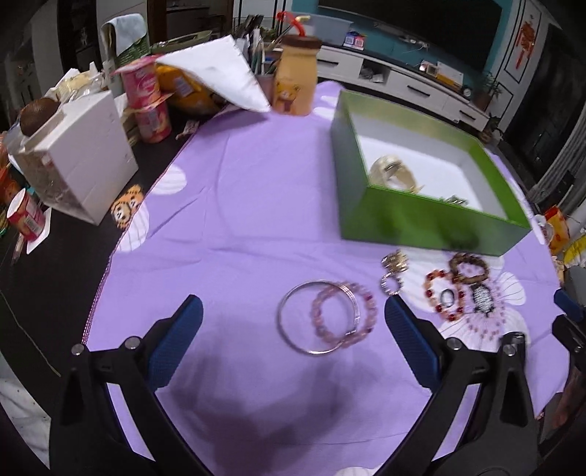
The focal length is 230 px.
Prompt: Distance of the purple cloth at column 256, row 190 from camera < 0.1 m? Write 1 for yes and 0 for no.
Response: 0

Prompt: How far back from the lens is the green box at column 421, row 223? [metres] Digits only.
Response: 0.183

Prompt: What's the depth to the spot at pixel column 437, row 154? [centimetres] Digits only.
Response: 32.9

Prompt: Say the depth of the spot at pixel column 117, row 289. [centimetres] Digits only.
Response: 15.2

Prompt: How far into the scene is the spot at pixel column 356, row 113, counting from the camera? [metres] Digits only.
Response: 0.293

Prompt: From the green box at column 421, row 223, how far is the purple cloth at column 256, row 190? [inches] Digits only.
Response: 6.6

